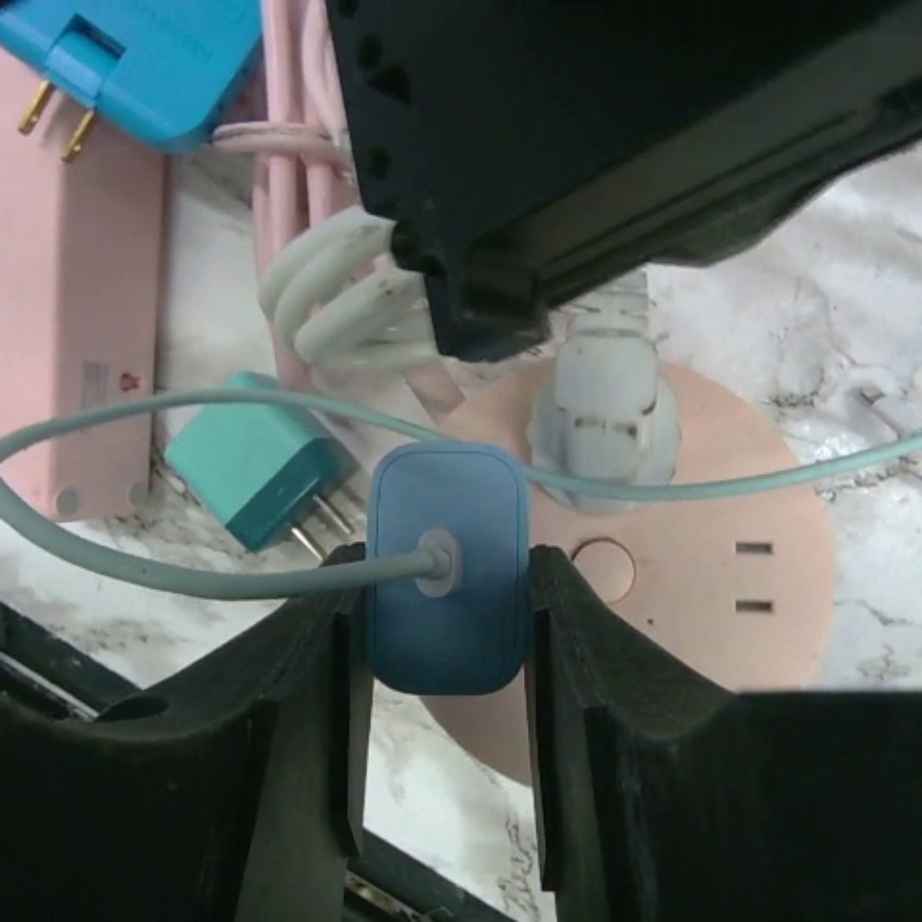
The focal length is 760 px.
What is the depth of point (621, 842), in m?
0.061
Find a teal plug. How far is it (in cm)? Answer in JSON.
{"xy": [260, 461], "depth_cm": 23.3}
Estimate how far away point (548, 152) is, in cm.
6.2
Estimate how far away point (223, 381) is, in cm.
26.0
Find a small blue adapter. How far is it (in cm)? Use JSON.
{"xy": [158, 68], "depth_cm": 20.2}
